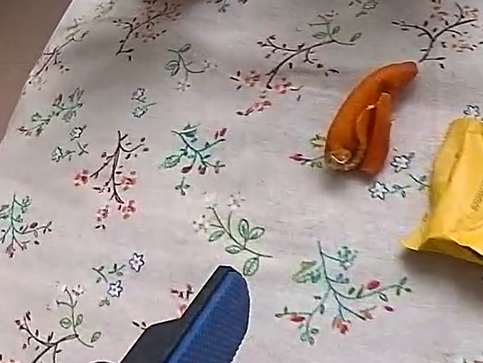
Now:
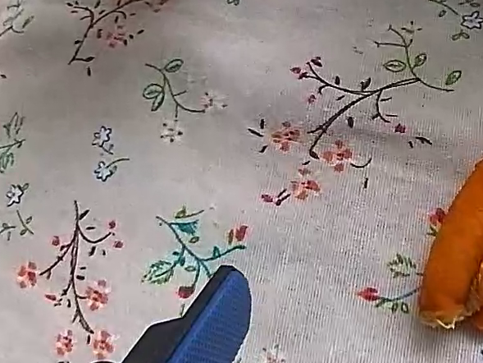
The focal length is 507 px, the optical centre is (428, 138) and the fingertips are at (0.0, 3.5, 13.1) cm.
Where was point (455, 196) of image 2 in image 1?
[349, 95]
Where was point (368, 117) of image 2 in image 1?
[301, 62]
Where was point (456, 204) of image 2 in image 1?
[349, 99]
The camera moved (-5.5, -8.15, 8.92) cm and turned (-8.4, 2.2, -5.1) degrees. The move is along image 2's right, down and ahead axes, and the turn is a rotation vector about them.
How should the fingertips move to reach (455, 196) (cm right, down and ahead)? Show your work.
In image 1: (349, 95)
Lens distortion: small
Corrected for the turn = (349, 95) rotated by (8.4, -2.2, 5.1) degrees = (334, 10)
Parallax in y = 10 - 196 = -186 px
Pixels from centre = 10 - 138 = -128 px
Depth = (focal length · move down - pixels from centre · move ahead) / parallax = (507 · (-8.15) - (-128) · 8.92) / (-186) = (-4132.05 - (-1141.76)) / (-186) = -2990.29 / (-186) = 16.1 cm
Right of the camera = (x - centre x) · depth / focal length = (455 - 428) · 16.1 / 507 = 0.9 cm
Down from the camera = (y - centre y) · depth / focal length = (196 - 138) · 16.1 / 507 = 1.8 cm
From the fingertips = (right, down, depth) - fingertips = (0.9, 1.8, 16.1) - (0.0, 3.5, 13.1) = (0.9, -1.7, 3.0) cm
Would closing now pinch that exact spot? no
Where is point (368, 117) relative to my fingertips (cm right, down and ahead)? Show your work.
In image 1: (301, 62)
Lens distortion: small
Corrected for the turn = (301, 62) rotated by (8.4, -2.2, 5.1) degrees = (286, -30)
Parallax in y = -30 - 117 = -147 px
Pixels from centre = -30 - 138 = -168 px
Depth = (focal length · move down - pixels from centre · move ahead) / parallax = (507 · (-8.15) - (-168) · 8.92) / (-147) = (-4132.05 - (-1498.56)) / (-147) = -2633.49 / (-147) = 17.9 cm
Right of the camera = (x - centre x) · depth / focal length = (368 - 428) · 17.9 / 507 = -2.1 cm
Down from the camera = (y - centre y) · depth / focal length = (117 - 138) · 17.9 / 507 = -0.7 cm
From the fingertips = (right, down, depth) - fingertips = (-2.1, -0.7, 17.9) - (0.0, 3.5, 13.1) = (-2.1, -4.2, 4.8) cm
Would closing now pinch that exact spot? no
